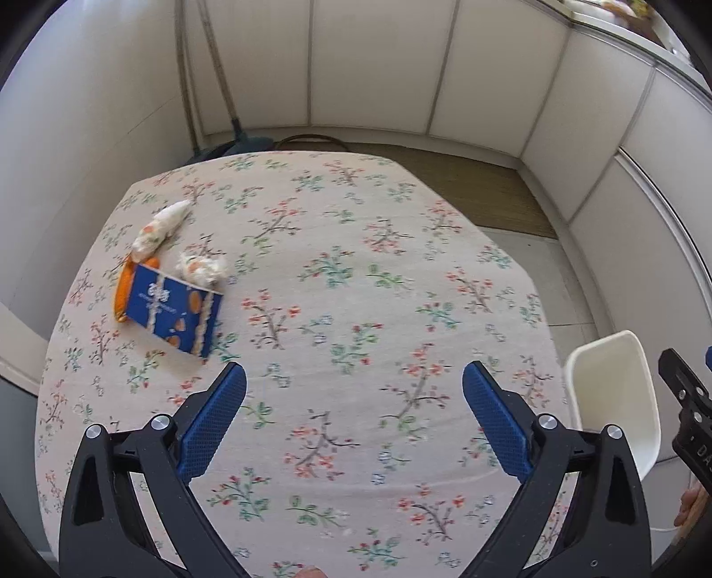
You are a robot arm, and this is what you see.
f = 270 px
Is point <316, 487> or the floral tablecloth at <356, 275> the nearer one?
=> Should be point <316, 487>.
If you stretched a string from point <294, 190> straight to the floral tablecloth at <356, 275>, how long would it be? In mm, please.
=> approx 138 mm
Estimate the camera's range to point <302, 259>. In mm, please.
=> Its depth is about 261 mm.
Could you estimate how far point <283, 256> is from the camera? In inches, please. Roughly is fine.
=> 10 in or so.
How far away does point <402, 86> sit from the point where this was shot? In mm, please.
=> Around 668 mm.
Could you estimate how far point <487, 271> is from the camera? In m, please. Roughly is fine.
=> The depth is 0.28 m.
